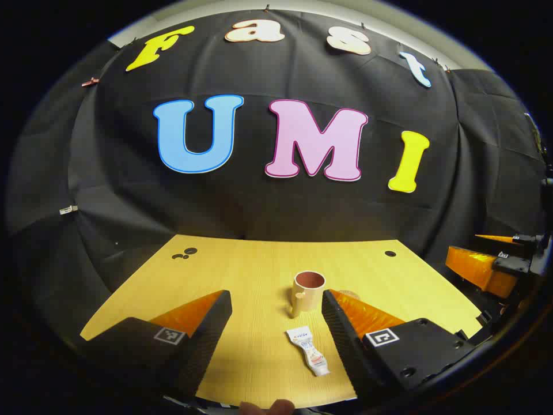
**Estimate the camera's range to the cup located at (308, 293). [mm] Return JSON.**
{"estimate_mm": 370}

**Please tell me the depth of the spot at (256, 279) as seen from the camera. [mm] Return JSON.**
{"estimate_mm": 526}

**Which object has the greater depth, the spot at (174, 185) or the tabletop located at (251, 276)? Return JSON.**
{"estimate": "spot at (174, 185)"}

